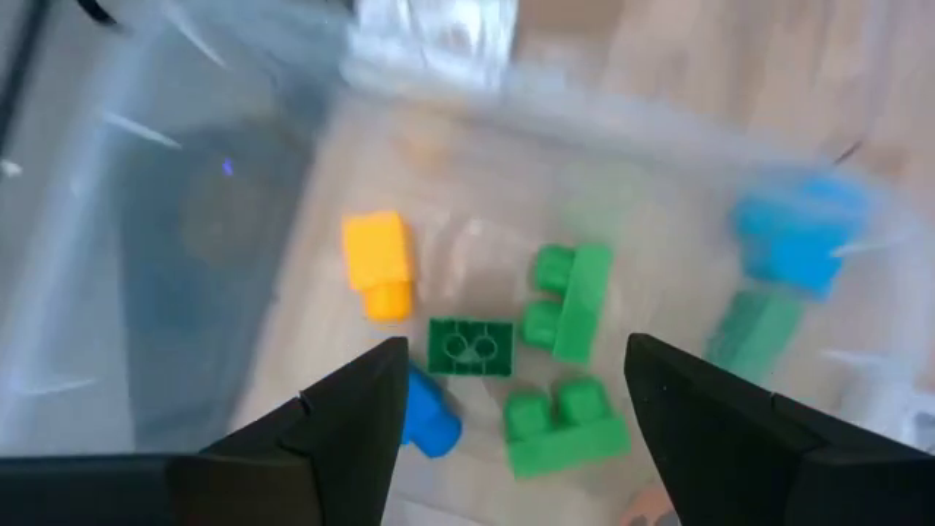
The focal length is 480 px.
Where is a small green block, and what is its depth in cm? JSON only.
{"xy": [471, 348], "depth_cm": 24.7}
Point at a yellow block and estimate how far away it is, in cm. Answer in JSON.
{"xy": [379, 263], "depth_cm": 25.3}
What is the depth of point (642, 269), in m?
0.28
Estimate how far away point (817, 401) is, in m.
0.27
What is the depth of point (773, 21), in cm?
28.4
